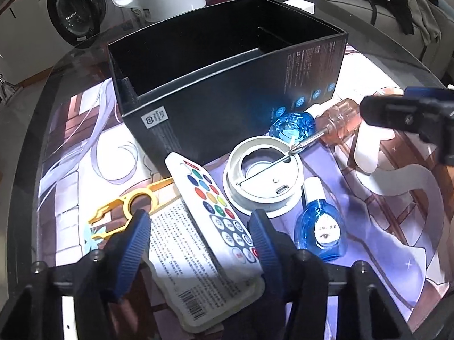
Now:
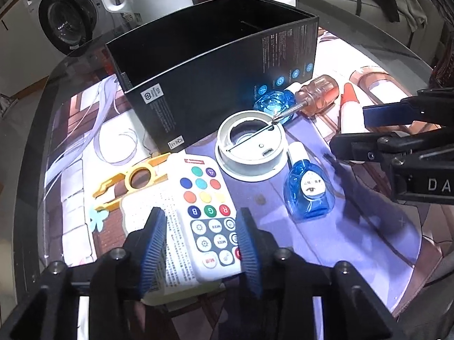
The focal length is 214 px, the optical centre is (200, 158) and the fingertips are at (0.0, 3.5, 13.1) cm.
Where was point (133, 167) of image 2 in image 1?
[132, 192]
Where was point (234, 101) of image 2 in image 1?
[247, 121]
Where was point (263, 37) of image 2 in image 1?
[289, 54]
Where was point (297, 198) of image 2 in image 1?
[308, 241]
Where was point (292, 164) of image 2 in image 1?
[307, 202]
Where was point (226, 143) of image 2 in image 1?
[236, 173]
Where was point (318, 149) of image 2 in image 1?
[334, 183]
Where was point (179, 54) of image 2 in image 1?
[188, 60]
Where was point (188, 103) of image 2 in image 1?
[196, 124]
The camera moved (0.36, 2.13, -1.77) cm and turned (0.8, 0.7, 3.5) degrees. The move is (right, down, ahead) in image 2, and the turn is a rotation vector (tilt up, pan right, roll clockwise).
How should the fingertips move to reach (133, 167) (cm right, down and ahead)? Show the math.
Same point in image 1: (132, 192)
Lens distortion: small
Without the rotation = (132, 192) rotated by (-0.8, -0.7, -3.5) degrees = (131, 199)
Shift in y = 199 - 167 = 32 px
Pixels from centre = 199 - 158 = 41 px
Depth = (focal length · move down - pixels from centre · move ahead) / shift = (214 · 2.13 - 41 · (-1.77)) / 32 = (455.82 - (-72.57)) / 32 = 528.39 / 32 = 16.5 cm
Right of the camera ≈ -5.4 cm
Down from the camera ≈ 0.8 cm
From the fingertips = (right, down, depth) - fingertips = (-5.4, 0.8, 16.5) - (0.0, 3.5, 13.1) = (-5.4, -2.7, 3.4) cm
Between the fingers? no
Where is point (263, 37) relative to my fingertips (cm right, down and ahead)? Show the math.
Same point in image 1: (289, 54)
Lens distortion: large, but it has little effect on this depth
Without the rotation = (289, 54) rotated by (-0.8, -0.7, -3.5) degrees = (279, 53)
Shift in x = 279 - 263 = 16 px
Pixels from centre = 279 - 200 = 79 px
Depth = (focal length · move right - pixels from centre · move ahead) / shift = (214 · 0.36 - 79 · (-1.77)) / 16 = (77.04 - (-139.83)) / 16 = 216.87 / 16 = 13.6 cm
Right of the camera ≈ 4.7 cm
Down from the camera ≈ -9.0 cm
From the fingertips = (right, down, depth) - fingertips = (4.7, -9.0, 13.6) - (0.0, 3.5, 13.1) = (4.7, -12.5, 0.5) cm
Between the fingers? no
